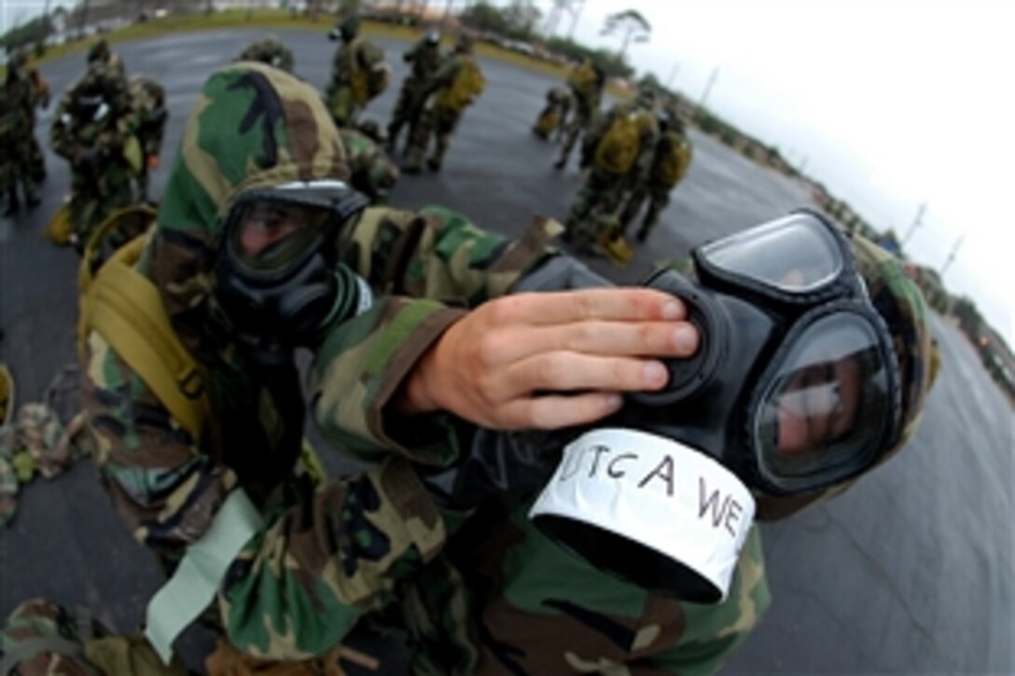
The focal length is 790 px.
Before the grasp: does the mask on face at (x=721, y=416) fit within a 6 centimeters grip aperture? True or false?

false

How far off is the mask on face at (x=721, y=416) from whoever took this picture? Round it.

0.45 meters

